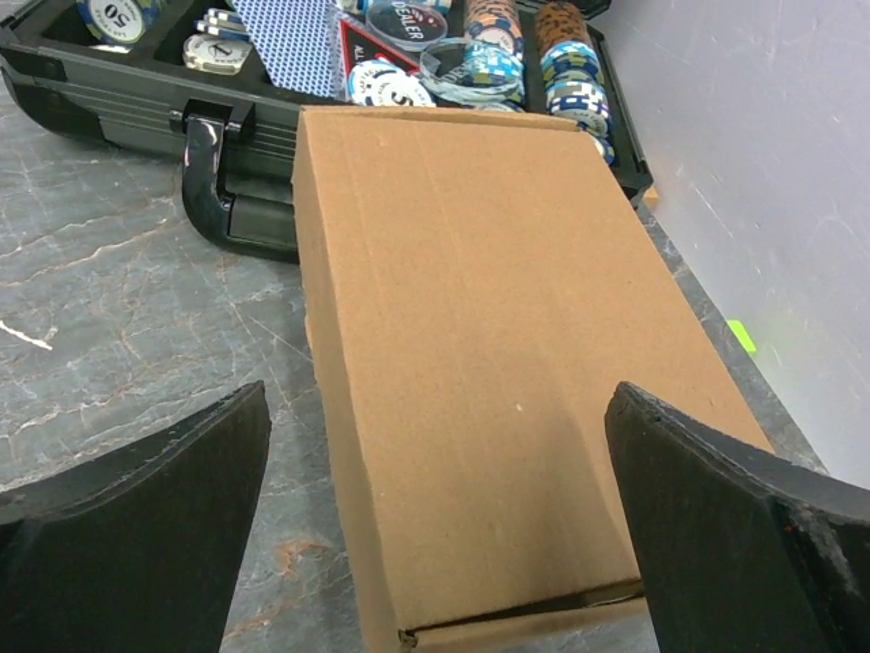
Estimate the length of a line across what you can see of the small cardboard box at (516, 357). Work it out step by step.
True size ≈ 13.4 cm
Edge pixels: (321, 391), (700, 327)
Apparent size = √((700 − 321)² + (391 − 327)²) = 384 px
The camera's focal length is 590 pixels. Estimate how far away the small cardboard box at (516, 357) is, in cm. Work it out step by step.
Depth = focal length × true size ÷ apparent size = 590 × 13.4 ÷ 384 = 20.6 cm
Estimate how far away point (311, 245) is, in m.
0.208
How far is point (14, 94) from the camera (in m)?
0.283
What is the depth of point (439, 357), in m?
0.171
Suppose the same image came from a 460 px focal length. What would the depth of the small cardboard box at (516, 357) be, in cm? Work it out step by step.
Depth = focal length × true size ÷ apparent size = 460 × 13.4 ÷ 384 = 16.1 cm
